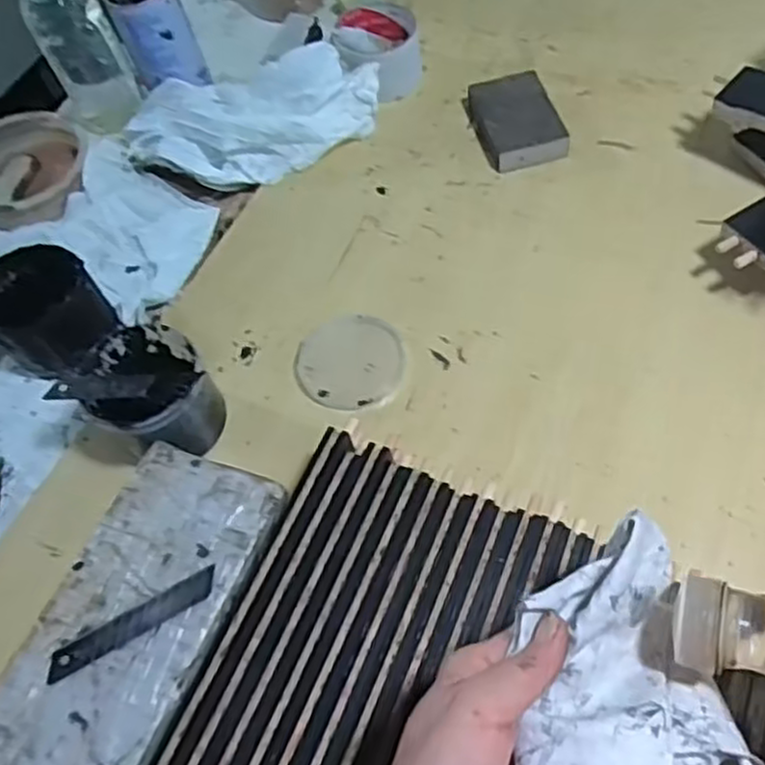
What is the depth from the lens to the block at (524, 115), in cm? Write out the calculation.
Edge pixels: (504, 76), (530, 167)
Real span parallel to the image plane ≈ 9.0 cm
Span in the image = √((530 − 504)² + (167 − 76)²) = 95 px
Focal length ≈ 750 px
Depth = focal length × real span / span in the image = 750 × 9.0 / 95 = 71.1 cm
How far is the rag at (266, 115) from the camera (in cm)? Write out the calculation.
Edge pixels: (127, 154), (378, 91)
Real span parallel to the image plane ≈ 24.7 cm
Span in the image = √((378 − 127)² + (154 − 91)²) = 259 px
Depth = focal length × real span / span in the image = 750 × 24.7 / 259 = 71.5 cm
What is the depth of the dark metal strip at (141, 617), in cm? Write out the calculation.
Edge pixels: (48, 670), (212, 579)
Real span parallel to the image plane ≈ 10.8 cm
Span in the image = √((212 − 48)² + (670 − 579)²) = 188 px
Depth = focal length × real span / span in the image = 750 × 10.8 / 188 = 43.1 cm
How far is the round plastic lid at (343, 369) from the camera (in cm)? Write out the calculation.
Edge pixels: (293, 363), (405, 362)
Real span parallel to the image plane ≈ 8.8 cm
Span in the image = √((405 − 293)² + (363 − 362)²) = 112 px
Depth = focal length × real span / span in the image = 750 × 8.8 / 112 = 58.9 cm
